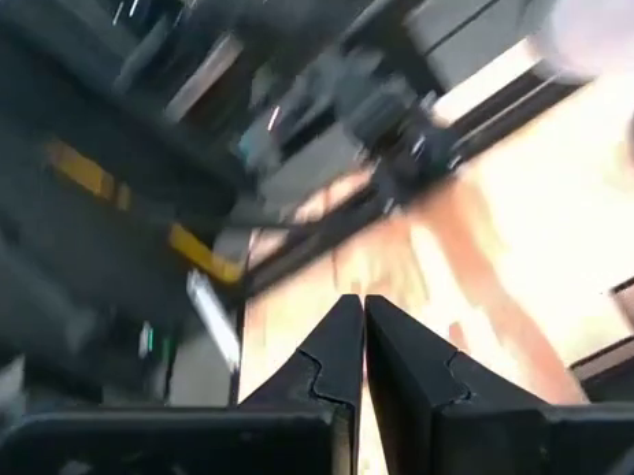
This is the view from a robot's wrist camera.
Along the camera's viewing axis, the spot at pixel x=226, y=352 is 69 centimetres out.
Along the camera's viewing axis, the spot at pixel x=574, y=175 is 48 centimetres out.
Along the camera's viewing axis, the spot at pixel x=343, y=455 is 4 centimetres out.
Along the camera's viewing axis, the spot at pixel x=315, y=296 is 65 centimetres out.
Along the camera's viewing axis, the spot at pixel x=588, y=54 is 23 centimetres out.
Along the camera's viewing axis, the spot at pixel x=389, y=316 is 9 centimetres out.
